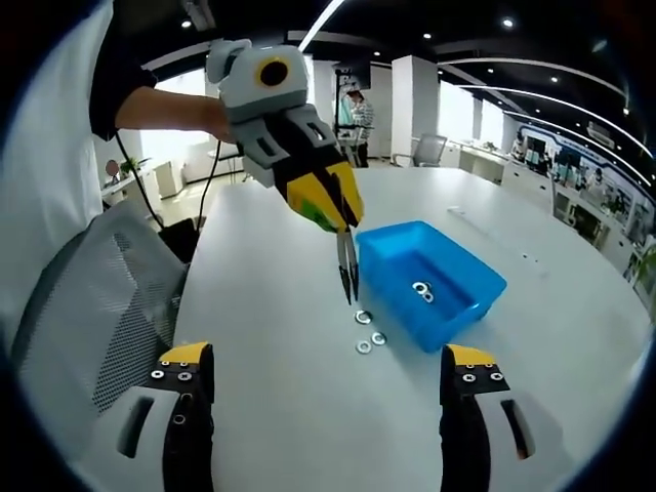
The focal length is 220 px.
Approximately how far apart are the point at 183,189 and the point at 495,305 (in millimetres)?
4813

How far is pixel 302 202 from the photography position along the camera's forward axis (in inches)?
5.59

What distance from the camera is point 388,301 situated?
23.5 cm

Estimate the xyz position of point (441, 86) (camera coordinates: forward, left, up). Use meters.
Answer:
(3.276, -2.479, 3.627)

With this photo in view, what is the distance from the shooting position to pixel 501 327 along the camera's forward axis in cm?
19.0

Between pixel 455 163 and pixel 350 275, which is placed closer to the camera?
pixel 350 275

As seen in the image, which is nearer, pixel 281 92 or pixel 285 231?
pixel 281 92

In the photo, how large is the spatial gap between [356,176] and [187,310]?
64.2 centimetres

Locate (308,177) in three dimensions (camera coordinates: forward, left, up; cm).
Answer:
(14.2, 1.4, 5.0)

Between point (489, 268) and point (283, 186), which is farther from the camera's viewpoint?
point (489, 268)

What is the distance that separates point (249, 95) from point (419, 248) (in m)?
0.299

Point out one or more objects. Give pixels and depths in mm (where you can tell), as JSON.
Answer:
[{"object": "mesh chair", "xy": [93, 309]}, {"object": "container", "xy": [456, 317]}, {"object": "tweezers", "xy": [347, 269], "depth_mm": 171}]

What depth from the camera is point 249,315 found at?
0.750ft

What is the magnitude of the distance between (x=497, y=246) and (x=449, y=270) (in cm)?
19.0

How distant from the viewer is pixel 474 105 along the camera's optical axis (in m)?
3.701

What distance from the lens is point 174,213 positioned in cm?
248.2

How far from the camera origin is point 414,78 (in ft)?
9.641

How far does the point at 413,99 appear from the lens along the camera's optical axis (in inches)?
125.63
